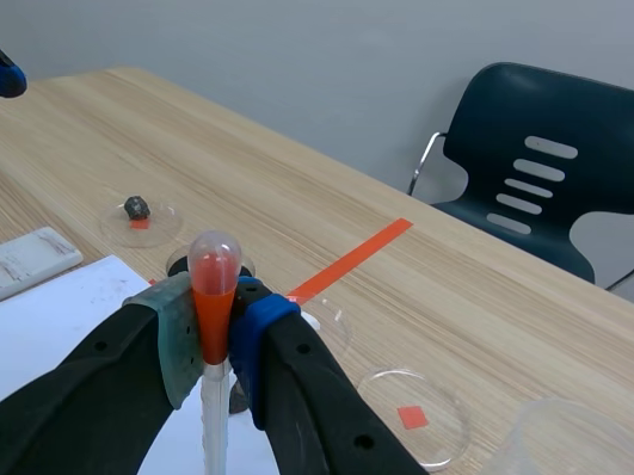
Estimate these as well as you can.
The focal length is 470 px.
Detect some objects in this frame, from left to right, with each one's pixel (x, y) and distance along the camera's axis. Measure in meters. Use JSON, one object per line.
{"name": "dark rock", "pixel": [136, 208], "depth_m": 0.529}
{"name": "clear petri dish", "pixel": [164, 223], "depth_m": 0.543}
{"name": "clear petri dish", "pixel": [177, 261], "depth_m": 0.488}
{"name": "dark rock", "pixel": [238, 403], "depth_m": 0.357}
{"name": "clear petri dish", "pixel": [331, 322], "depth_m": 0.452}
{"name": "clear petri dish", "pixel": [425, 417], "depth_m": 0.383}

